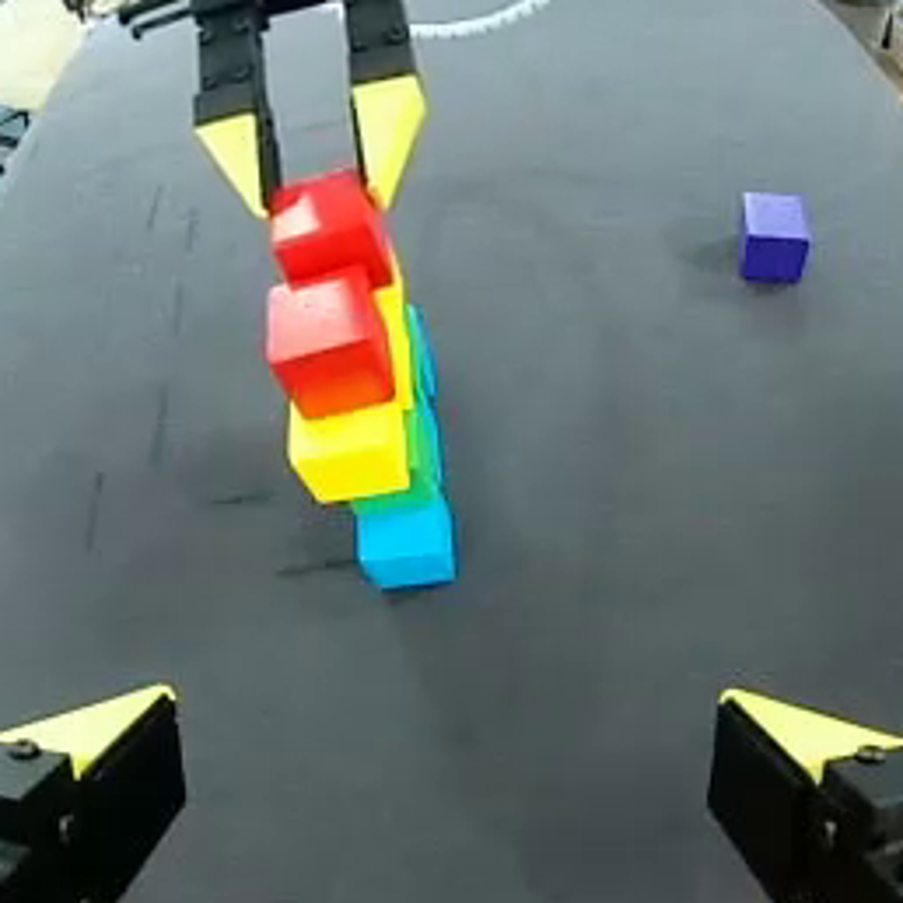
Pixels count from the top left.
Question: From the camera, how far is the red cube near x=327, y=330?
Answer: About 20.2 cm

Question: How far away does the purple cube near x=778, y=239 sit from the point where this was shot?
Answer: About 30.4 cm

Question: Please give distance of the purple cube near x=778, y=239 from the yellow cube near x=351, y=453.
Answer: About 22.2 cm

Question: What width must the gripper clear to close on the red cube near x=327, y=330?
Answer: About 3.3 cm

